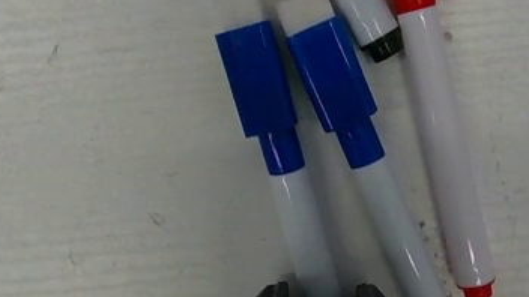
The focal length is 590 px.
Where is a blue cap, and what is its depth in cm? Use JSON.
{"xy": [248, 50], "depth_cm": 12.4}
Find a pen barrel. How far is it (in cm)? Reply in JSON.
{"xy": [295, 200], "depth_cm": 14.3}
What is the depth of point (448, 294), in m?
0.154
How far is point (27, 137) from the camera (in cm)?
14.1
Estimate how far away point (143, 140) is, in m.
0.142
